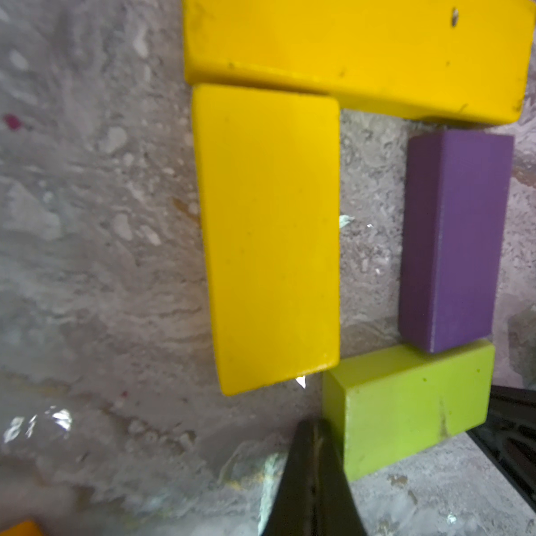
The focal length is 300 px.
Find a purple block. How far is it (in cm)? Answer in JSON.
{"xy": [451, 240], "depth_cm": 8.6}
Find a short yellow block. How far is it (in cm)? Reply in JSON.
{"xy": [268, 236], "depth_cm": 6.4}
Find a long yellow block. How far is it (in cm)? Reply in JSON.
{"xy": [357, 56], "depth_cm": 6.4}
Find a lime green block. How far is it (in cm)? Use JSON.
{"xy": [407, 404], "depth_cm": 9.2}
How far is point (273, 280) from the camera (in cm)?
6.7
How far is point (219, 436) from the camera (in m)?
0.085
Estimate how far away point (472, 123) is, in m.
0.088
